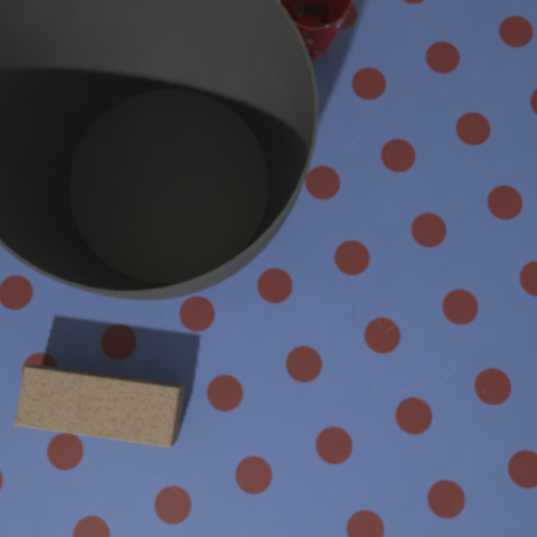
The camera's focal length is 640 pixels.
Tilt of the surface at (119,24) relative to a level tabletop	83 degrees
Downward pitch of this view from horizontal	82 degrees
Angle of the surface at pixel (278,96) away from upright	8 degrees
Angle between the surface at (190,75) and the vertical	16 degrees
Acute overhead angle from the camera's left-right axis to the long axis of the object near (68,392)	7 degrees
